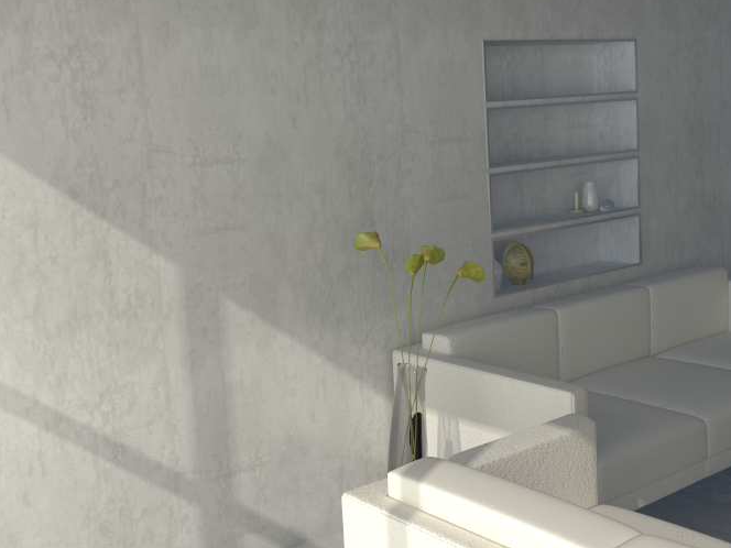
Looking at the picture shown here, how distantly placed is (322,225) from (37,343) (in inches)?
40.6

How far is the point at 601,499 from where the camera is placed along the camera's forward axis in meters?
2.98

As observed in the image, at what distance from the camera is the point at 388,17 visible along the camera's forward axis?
11.1 ft

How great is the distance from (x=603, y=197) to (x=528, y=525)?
2864 mm

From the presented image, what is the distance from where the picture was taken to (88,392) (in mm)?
2805

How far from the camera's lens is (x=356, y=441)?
346cm

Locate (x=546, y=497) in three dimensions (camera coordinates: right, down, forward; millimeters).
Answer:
(354, 439, 1964)

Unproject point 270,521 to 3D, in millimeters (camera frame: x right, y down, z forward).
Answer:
(-317, 818, 3259)

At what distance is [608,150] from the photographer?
14.6 feet

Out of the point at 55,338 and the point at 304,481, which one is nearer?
the point at 55,338

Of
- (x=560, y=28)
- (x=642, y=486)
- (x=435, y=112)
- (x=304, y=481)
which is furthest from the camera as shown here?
(x=560, y=28)

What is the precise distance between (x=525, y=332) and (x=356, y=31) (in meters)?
1.25

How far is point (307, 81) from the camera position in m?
3.19

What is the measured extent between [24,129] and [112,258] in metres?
0.45

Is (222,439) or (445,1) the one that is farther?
(445,1)

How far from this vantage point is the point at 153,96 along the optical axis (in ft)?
9.33

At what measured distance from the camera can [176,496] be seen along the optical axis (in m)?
3.02

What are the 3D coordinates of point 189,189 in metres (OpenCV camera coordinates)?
(-0.54, -0.26, 2.95)

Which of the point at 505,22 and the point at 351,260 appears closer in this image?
the point at 351,260

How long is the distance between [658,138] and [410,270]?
1.81 metres

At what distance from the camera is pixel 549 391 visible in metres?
2.94

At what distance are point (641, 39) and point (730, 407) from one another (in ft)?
5.61

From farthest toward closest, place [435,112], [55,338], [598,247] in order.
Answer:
[598,247]
[435,112]
[55,338]
